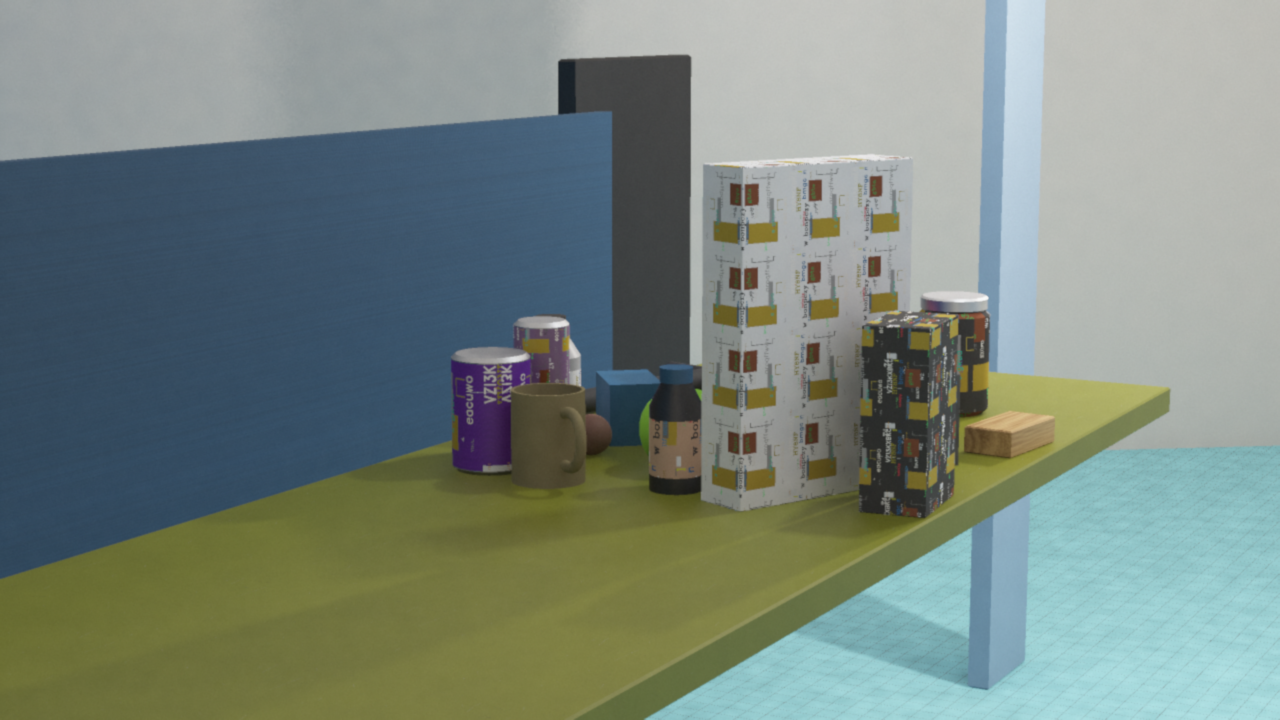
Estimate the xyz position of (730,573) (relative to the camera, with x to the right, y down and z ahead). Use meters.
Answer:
(0.069, 0.163, 1.641)

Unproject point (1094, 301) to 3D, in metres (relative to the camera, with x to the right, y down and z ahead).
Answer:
(1.229, -0.158, 5.793)

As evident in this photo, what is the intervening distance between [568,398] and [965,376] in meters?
0.524

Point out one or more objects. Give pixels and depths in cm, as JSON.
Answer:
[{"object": "block", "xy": [624, 402], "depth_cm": 210.9}, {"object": "mug", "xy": [548, 435], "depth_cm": 192.1}]

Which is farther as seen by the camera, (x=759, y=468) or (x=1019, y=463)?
(x=1019, y=463)

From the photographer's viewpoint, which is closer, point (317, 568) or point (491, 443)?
point (317, 568)

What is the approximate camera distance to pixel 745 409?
1828mm

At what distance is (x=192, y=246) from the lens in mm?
2081

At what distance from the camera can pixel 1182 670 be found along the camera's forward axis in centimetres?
391.7

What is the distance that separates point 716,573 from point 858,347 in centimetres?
33.9

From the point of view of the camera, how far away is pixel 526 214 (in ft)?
8.549

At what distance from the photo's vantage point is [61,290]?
193.2 cm

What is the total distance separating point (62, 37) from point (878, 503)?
3.988m

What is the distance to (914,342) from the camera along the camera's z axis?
1797 millimetres

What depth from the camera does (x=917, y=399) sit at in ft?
5.918

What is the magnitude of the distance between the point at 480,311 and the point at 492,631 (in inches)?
42.44

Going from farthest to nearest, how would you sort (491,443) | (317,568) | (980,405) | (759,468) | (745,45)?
(745,45) > (980,405) > (491,443) > (759,468) > (317,568)

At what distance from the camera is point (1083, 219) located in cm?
575.2
